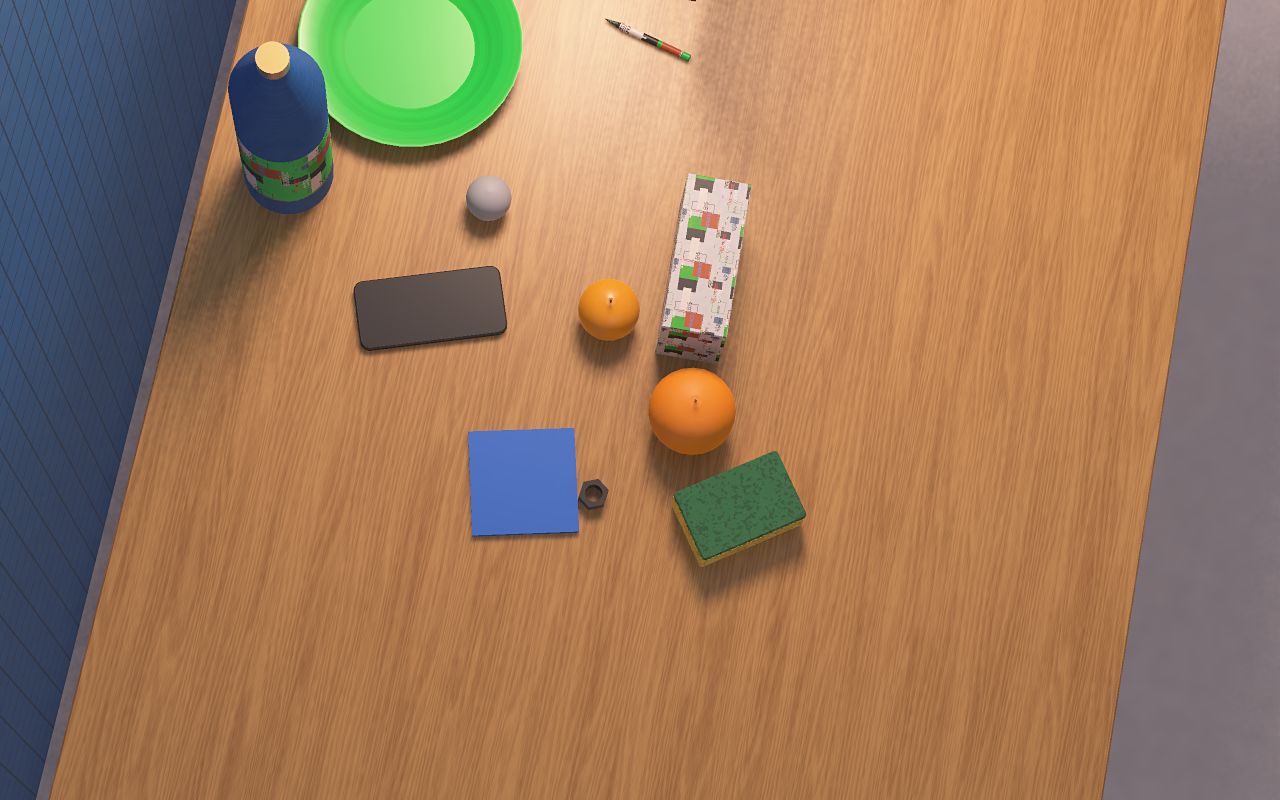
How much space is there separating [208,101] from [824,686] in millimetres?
1449

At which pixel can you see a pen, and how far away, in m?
(651, 40), 2.957 m

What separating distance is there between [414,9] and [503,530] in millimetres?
539

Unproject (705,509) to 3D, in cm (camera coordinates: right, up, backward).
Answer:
(6.2, -10.4, -280.7)

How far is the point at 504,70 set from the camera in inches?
115.19

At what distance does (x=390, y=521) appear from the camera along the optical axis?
2824mm

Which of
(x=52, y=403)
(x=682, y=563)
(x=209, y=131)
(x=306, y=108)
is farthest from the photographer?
(x=209, y=131)

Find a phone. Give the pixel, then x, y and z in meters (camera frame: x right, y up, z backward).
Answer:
[430,308], at (-0.204, 0.089, -2.871)

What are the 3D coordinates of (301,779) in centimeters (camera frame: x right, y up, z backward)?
(-31.6, -35.4, -275.7)

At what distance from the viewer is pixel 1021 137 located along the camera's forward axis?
9.730 feet

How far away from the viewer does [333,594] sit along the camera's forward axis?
2803 mm

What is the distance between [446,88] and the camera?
9.623ft

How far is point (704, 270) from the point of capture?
280.7cm

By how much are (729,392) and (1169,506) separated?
3.915ft

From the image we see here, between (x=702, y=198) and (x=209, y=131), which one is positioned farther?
(x=209, y=131)

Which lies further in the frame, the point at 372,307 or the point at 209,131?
the point at 209,131

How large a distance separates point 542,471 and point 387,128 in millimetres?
376

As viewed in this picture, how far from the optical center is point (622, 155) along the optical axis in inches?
115.44

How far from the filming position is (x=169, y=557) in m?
2.801
